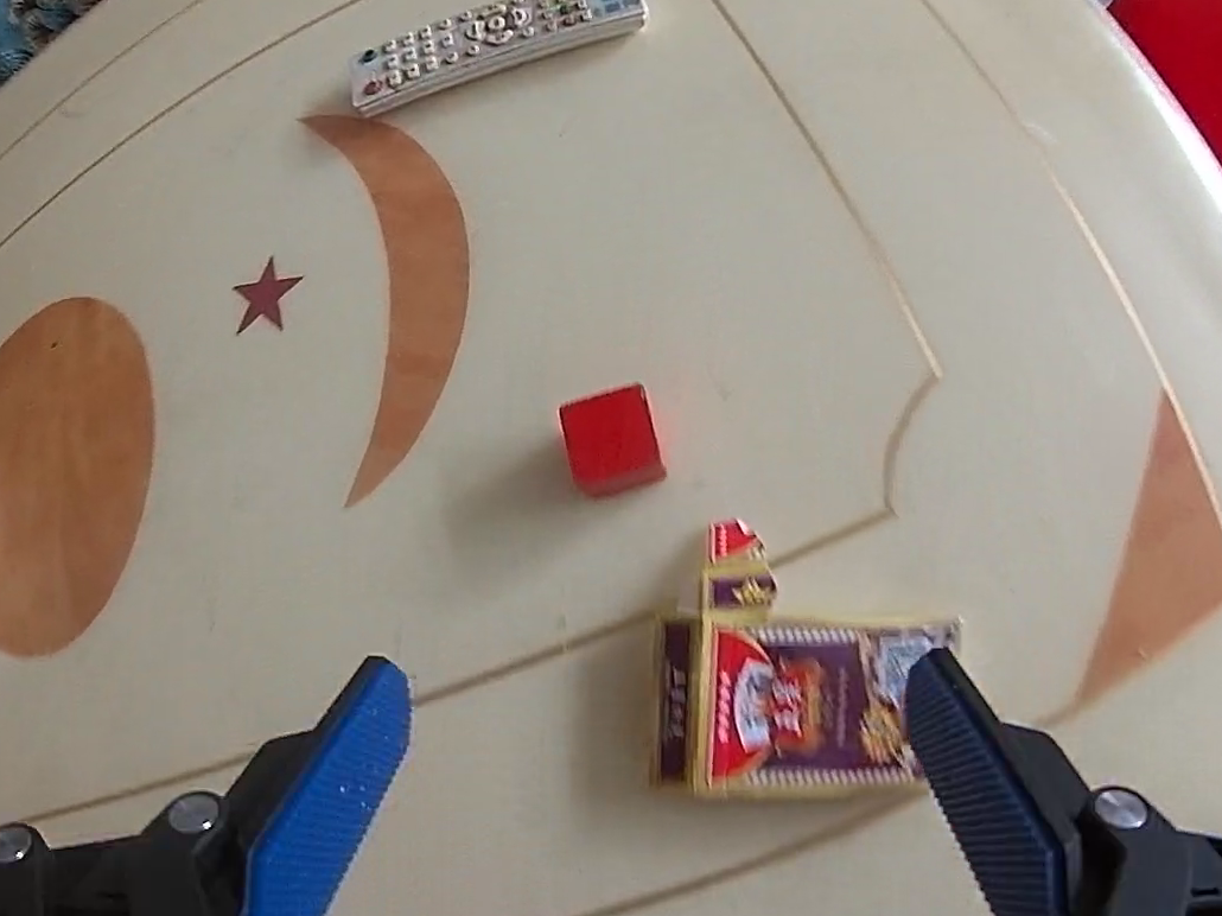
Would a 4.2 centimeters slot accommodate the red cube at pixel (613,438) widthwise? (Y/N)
Y
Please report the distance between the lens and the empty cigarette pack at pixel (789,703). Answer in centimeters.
22.4 centimeters
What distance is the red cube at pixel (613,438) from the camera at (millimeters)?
234 millimeters
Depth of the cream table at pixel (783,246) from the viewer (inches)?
10.8 inches
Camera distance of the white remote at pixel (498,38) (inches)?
11.1 inches
